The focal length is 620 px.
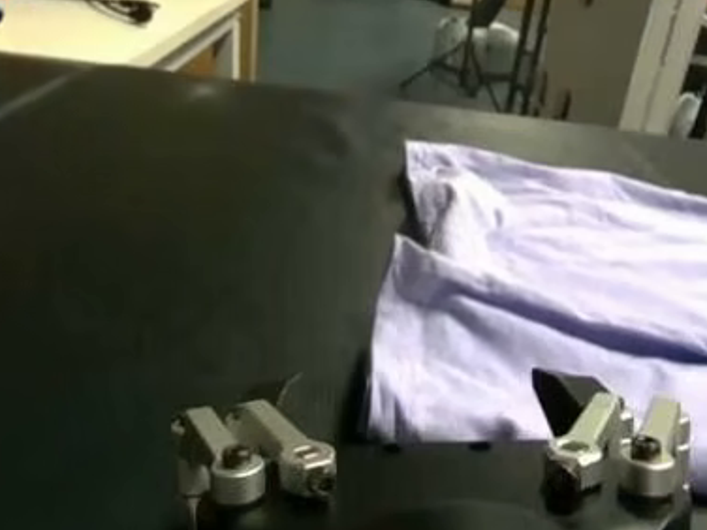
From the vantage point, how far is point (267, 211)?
390 mm

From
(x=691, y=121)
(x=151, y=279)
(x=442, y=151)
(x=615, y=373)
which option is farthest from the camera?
(x=691, y=121)

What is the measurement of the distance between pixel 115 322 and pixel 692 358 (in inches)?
10.66

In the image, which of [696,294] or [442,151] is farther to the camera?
[442,151]

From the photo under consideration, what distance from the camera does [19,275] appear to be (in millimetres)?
317

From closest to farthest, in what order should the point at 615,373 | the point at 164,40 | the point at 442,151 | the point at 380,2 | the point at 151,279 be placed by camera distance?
the point at 615,373 → the point at 151,279 → the point at 442,151 → the point at 164,40 → the point at 380,2

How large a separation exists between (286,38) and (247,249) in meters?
3.946

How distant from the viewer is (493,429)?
0.836ft

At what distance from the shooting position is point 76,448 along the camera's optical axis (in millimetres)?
233

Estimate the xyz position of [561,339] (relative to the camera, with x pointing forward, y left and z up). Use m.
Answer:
(0.282, -0.097, -0.034)

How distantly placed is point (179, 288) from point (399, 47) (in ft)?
13.254

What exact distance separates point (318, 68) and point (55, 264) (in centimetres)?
336.2

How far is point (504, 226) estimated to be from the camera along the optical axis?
37.4cm

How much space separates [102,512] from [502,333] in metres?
0.173

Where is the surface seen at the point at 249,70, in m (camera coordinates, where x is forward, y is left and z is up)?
(1.977, 0.331, 0.622)

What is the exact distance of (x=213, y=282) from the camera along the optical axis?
323mm

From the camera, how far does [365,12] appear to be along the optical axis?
495.5 centimetres

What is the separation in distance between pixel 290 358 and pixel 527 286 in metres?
0.132

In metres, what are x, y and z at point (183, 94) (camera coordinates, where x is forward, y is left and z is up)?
(0.550, 0.149, 0.150)

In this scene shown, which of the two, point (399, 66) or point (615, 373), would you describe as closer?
point (615, 373)

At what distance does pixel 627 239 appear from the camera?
1.242 ft

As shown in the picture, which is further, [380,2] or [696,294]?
[380,2]

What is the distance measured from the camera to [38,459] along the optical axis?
22.7 centimetres
